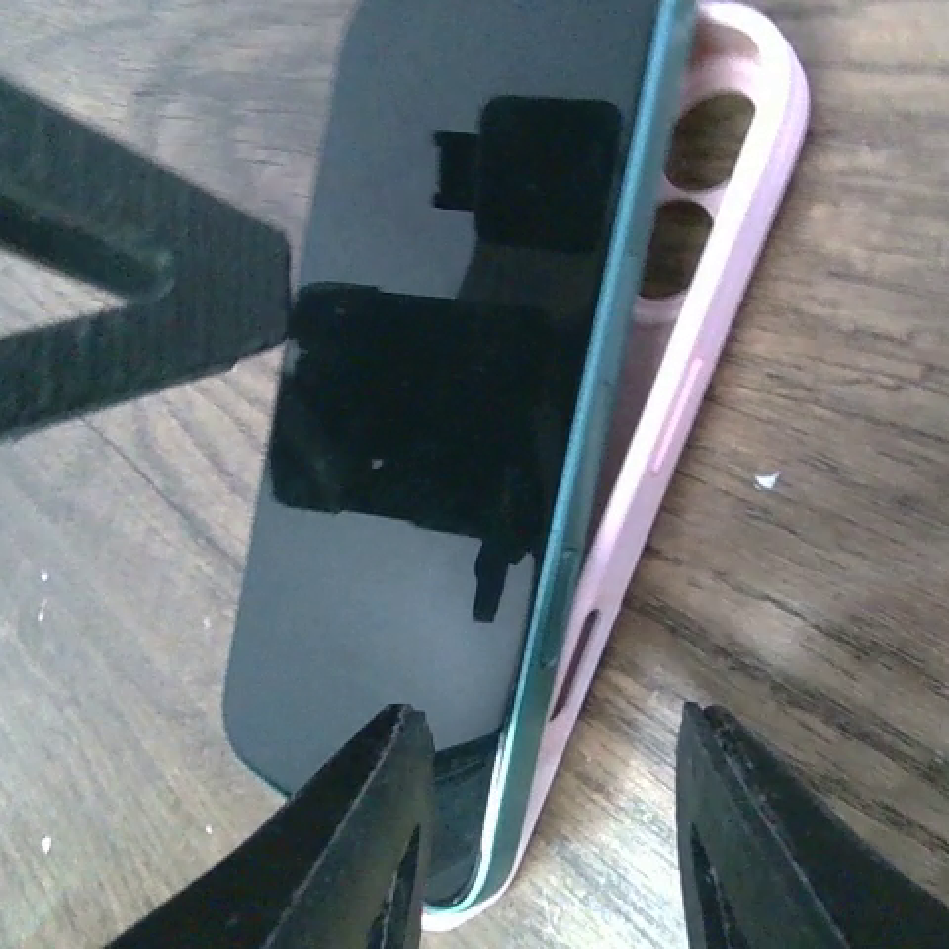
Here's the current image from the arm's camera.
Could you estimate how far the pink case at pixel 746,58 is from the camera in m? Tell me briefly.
About 0.113 m from the camera.
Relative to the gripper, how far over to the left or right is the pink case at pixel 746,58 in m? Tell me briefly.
Estimate: 0.028 m to the right.
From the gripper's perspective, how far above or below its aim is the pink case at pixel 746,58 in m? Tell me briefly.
0.079 m up.
